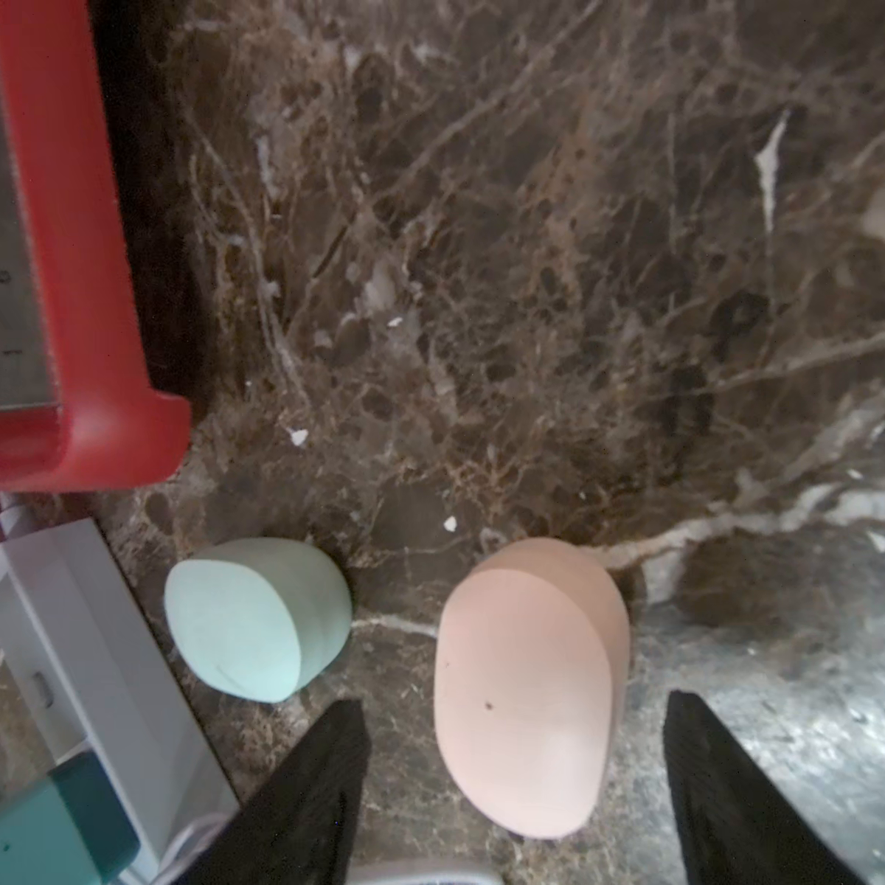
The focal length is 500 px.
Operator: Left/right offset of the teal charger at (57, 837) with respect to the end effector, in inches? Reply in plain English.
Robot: For the teal charger at (57, 837): 6.0 inches left.
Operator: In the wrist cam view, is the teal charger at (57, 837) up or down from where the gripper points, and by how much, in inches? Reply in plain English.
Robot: Move 3.7 inches down.
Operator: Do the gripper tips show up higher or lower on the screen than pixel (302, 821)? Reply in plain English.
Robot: In the camera image, the gripper tips appear higher than pixel (302, 821).
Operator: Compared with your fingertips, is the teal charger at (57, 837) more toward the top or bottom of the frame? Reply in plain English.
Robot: The teal charger at (57, 837) is nearer the bottom of the frame than the fingertips.
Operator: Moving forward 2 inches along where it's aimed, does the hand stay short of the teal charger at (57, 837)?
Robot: no
